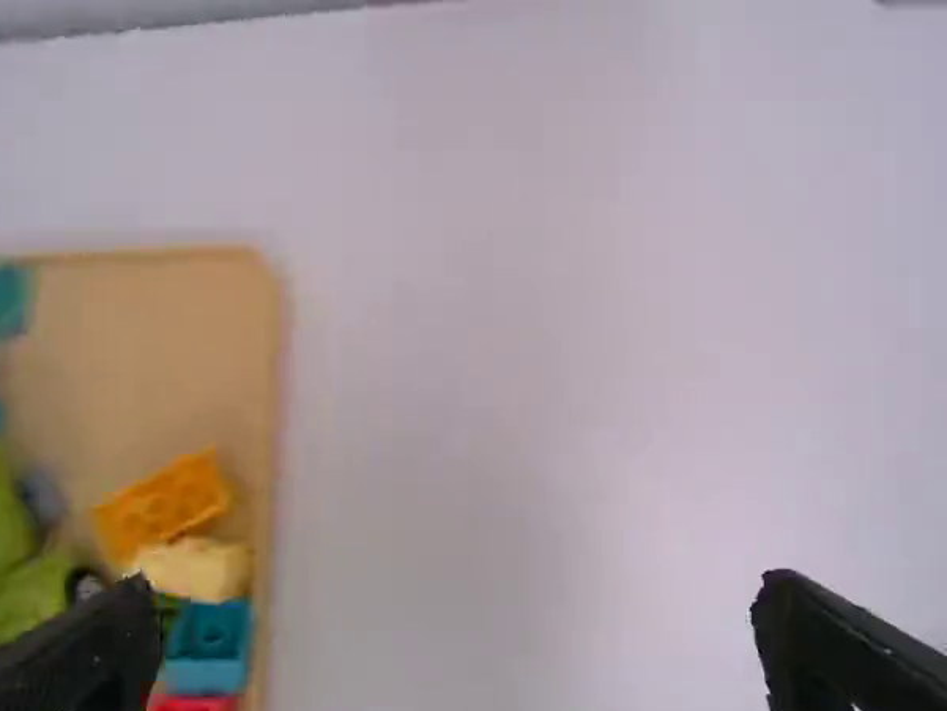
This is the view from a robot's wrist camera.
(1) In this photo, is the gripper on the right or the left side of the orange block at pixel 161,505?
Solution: right
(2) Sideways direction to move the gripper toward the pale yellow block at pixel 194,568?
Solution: left
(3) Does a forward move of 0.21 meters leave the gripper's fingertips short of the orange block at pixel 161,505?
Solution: no
